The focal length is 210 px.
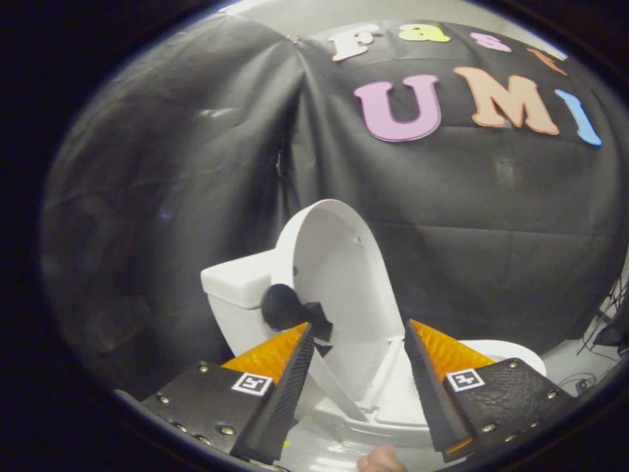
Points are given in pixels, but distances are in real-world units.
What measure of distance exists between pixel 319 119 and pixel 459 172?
0.606m

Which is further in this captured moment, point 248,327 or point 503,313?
point 503,313

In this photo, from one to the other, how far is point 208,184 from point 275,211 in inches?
9.81

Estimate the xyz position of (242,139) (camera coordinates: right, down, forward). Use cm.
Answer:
(-25.3, -35.4, 61.2)

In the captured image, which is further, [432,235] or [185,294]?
[432,235]

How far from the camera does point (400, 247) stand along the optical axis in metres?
0.693

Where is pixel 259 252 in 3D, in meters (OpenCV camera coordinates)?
(-0.174, 0.055, 0.653)

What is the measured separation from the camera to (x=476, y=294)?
0.537 meters

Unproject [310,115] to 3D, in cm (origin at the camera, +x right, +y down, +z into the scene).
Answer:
(-4.5, -58.5, 78.0)

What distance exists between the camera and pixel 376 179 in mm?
717

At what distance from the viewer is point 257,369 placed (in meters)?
0.085

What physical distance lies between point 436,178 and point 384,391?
696 millimetres

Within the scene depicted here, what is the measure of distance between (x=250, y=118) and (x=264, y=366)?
787 mm

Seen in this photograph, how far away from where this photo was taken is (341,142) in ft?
2.536

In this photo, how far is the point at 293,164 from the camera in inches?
30.64

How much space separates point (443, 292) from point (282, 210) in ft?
2.102

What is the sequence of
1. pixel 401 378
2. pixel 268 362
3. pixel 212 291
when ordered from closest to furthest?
pixel 268 362 < pixel 212 291 < pixel 401 378

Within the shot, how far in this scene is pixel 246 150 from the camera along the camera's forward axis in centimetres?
62.4

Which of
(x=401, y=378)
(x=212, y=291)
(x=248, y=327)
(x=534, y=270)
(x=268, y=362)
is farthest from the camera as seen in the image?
(x=534, y=270)

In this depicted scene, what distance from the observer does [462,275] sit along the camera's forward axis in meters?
0.567

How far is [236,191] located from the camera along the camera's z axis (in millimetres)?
606

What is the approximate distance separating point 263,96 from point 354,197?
0.599m

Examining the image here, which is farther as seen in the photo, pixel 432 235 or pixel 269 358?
pixel 432 235
